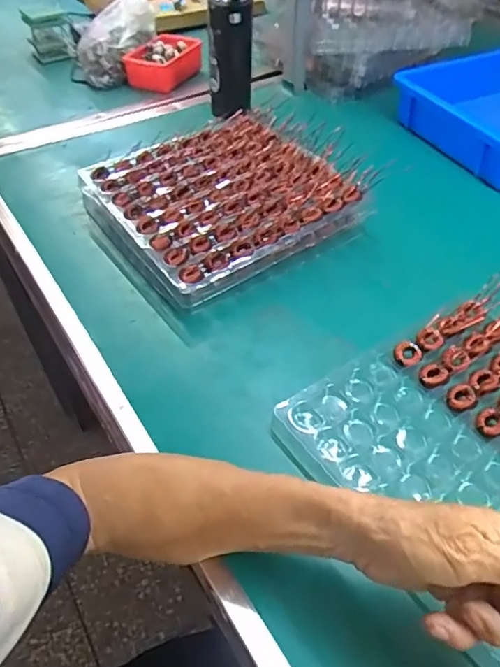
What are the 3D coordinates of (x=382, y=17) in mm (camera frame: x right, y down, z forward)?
(245, -584, 955)

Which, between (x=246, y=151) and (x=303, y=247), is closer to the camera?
(x=303, y=247)

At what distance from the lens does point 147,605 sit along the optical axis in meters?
1.013

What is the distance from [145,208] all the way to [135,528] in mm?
398

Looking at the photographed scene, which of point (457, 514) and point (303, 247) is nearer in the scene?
point (457, 514)

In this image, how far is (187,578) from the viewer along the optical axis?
3.425 ft

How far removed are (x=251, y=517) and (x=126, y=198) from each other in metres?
0.437

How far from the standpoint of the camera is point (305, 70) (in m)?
0.979

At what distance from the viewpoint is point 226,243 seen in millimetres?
587

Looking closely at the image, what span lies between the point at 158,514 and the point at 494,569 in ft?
0.700

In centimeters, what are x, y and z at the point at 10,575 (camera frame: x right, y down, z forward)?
(-12.6, 12.7, 27.2)

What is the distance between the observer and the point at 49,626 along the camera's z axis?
97.7cm

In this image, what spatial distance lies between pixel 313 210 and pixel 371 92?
1.700 ft

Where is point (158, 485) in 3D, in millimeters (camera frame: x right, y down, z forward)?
(-64, 107, 365)

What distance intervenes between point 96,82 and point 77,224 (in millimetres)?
452

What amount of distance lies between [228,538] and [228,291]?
11.43 inches

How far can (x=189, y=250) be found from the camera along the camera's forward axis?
23.00 inches

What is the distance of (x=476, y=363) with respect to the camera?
20.04 inches

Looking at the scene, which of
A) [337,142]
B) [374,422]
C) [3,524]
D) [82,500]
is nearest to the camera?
[3,524]

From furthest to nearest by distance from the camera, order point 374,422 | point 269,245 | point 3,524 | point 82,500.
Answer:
point 269,245
point 374,422
point 82,500
point 3,524

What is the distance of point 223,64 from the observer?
0.867 metres

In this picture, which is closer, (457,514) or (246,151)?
(457,514)

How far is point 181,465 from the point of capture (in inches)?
14.81
